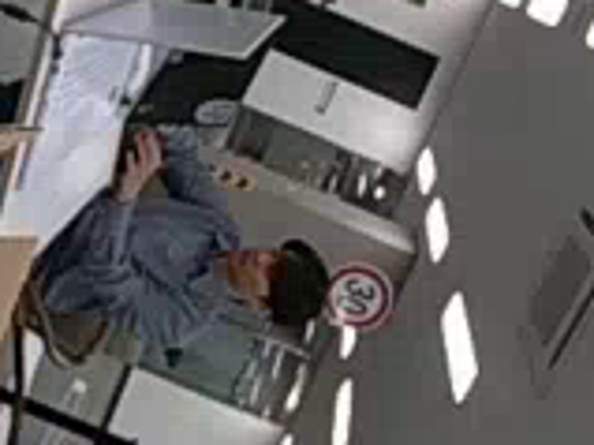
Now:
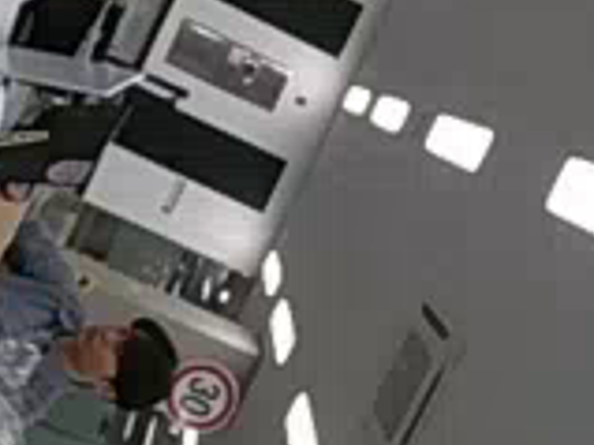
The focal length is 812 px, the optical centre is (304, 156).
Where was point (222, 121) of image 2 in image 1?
[372, 19]
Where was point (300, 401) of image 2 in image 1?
[456, 301]
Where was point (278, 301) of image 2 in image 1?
[432, 199]
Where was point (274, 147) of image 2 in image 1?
[425, 43]
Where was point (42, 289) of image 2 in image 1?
[199, 214]
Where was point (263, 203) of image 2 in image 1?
[416, 101]
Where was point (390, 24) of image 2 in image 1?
out of view
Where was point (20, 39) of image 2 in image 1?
out of view
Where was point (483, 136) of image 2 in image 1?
out of view
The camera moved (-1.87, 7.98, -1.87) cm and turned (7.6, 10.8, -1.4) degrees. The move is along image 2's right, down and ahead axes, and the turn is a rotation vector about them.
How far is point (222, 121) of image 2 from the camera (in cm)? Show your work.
In image 1: (372, 19)
Lens distortion: small
Corrected for the turn = (372, 19) rotated by (-7.6, -10.8, 1.4) degrees = (220, 128)
Shift in y = 128 - 121 = 7 px, too small to triangulate
Depth ~ 979.3 cm
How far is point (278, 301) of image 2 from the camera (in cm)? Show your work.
In image 1: (432, 199)
Lens distortion: small
Corrected for the turn = (432, 199) rotated by (-7.6, -10.8, 1.4) degrees = (276, 309)
Shift in y = 309 - 301 = 8 px, too small to triangulate
Depth ~ 841.3 cm
